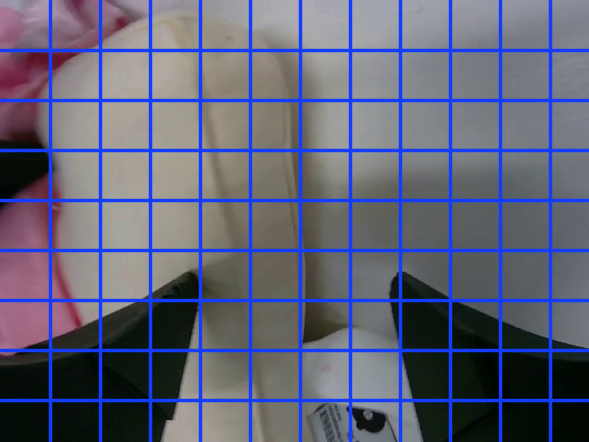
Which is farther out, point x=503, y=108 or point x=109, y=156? point x=109, y=156
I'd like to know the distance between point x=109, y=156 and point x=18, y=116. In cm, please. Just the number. 6.3
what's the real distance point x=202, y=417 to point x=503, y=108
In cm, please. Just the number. 17.6
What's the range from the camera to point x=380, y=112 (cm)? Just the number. 14.4
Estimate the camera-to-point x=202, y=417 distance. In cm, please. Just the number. 16.6
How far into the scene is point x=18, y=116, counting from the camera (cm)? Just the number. 17.0
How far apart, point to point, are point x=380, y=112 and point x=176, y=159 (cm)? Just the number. 8.2
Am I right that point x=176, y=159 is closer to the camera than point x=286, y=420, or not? Yes
